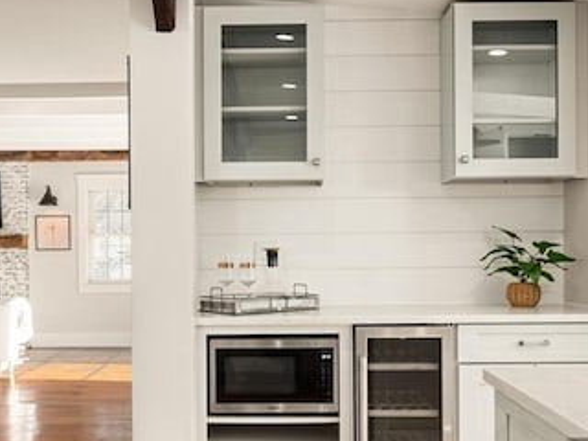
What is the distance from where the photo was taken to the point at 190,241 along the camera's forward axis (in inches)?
119

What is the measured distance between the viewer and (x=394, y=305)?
3706mm

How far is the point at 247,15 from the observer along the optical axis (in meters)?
3.46

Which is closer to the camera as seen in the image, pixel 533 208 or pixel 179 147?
pixel 179 147

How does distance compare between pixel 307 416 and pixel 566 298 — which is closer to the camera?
pixel 307 416

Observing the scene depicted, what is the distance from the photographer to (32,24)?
430 centimetres

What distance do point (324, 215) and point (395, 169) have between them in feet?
1.31

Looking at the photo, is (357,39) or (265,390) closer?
(265,390)

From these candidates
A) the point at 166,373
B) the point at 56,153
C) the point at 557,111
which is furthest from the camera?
the point at 56,153

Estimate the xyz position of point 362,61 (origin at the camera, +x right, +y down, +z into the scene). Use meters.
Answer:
(0.32, -0.74, 3.81)

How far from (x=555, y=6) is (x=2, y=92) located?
421 cm

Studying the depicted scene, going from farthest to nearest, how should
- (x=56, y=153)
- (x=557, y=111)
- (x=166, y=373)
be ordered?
(x=56, y=153), (x=557, y=111), (x=166, y=373)

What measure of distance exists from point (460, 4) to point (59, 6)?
191cm

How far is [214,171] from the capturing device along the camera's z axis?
135 inches

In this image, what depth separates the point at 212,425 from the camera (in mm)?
3372

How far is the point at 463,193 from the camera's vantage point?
3.80 m

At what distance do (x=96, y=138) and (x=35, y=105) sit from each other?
264 centimetres

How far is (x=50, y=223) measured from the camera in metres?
10.4

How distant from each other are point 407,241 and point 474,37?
958 mm

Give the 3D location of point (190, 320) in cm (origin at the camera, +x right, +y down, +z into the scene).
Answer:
(-39, 37, 299)

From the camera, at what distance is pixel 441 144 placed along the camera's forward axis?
3.77 meters

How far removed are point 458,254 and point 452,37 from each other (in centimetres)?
99

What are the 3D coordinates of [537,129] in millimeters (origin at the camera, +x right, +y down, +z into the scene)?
(1052, -392, 3534)
